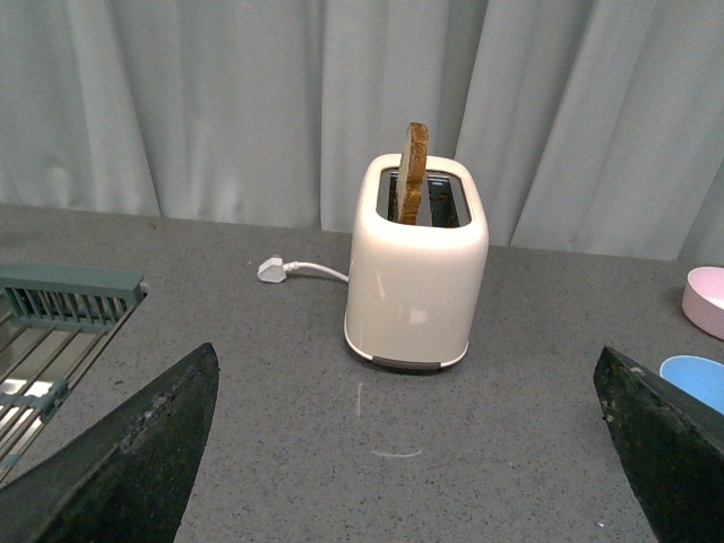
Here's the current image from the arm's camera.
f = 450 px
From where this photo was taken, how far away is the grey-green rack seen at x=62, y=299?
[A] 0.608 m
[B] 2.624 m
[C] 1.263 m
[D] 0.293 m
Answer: A
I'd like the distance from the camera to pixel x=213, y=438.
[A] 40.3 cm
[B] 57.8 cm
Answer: A
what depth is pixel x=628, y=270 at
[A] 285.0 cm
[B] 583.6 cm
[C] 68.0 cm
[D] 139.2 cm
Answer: C
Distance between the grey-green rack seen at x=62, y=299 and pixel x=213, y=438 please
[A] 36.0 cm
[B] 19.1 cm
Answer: A
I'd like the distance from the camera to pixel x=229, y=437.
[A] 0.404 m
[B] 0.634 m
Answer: A
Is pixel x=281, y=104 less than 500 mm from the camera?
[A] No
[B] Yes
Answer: A
